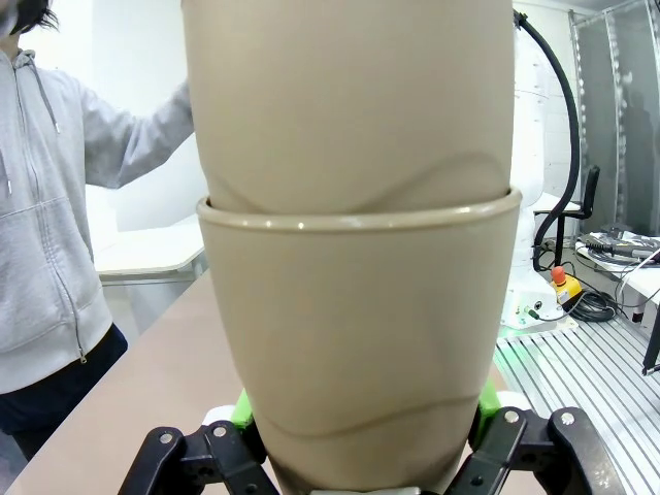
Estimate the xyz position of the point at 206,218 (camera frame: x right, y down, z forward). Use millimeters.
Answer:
(-25, -7, 73)

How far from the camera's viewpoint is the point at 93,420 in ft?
1.34

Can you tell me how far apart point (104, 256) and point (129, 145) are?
0.82 meters

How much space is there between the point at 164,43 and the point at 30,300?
104.38 inches

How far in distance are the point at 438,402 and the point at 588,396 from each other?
0.69m

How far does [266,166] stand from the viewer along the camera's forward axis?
63mm

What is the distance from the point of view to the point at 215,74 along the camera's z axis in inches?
2.40

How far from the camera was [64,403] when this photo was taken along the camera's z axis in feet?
1.73

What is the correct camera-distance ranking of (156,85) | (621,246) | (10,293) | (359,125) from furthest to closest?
(156,85) > (621,246) > (10,293) > (359,125)

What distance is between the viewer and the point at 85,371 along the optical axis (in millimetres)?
587

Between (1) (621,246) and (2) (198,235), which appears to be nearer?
(1) (621,246)

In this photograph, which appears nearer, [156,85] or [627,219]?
[156,85]

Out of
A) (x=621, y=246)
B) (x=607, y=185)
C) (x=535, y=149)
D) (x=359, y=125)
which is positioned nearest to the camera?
(x=359, y=125)

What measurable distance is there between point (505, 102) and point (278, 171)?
0.150ft

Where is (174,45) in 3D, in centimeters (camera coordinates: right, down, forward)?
(-126.3, -168.7, 251.1)

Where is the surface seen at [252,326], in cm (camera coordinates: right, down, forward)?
(-1.7, 1.5, 7.7)

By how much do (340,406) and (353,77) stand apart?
0.215 ft

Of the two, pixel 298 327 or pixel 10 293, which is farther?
pixel 10 293

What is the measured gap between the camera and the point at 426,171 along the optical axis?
0.200 ft

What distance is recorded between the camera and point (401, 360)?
0.238 ft

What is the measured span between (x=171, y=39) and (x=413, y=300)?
3228mm

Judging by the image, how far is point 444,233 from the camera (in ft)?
0.21

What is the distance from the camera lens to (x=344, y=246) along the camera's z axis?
0.06 meters
